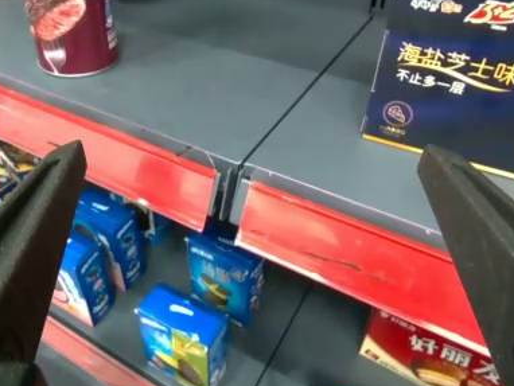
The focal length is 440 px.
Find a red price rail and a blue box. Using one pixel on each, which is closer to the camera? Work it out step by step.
Red price rail: pixel (331, 213), depth ≈ 25.2 cm
Blue box: pixel (182, 326), depth ≈ 51.0 cm
Comparison: 25.2 < 51.0
Answer: red price rail
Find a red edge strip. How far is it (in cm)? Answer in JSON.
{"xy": [74, 347], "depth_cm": 65.2}
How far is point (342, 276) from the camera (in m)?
0.25
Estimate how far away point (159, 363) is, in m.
0.59
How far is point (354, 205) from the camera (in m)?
0.25
